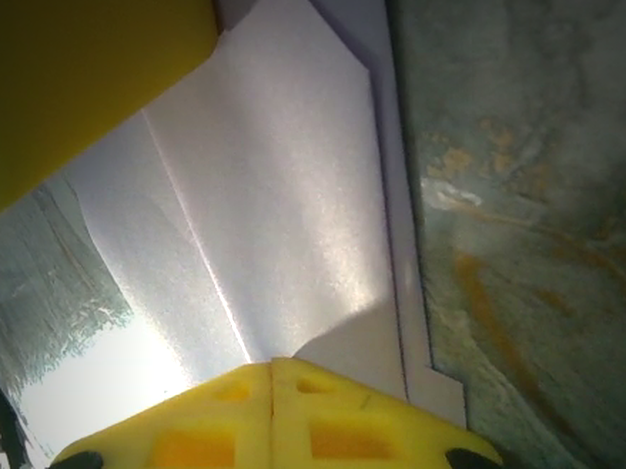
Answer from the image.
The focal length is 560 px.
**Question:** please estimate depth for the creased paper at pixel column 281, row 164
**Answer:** It's about 7.7 cm away.

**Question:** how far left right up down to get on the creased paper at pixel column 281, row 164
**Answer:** 0.1 cm to the right and 4.1 cm up should do it.

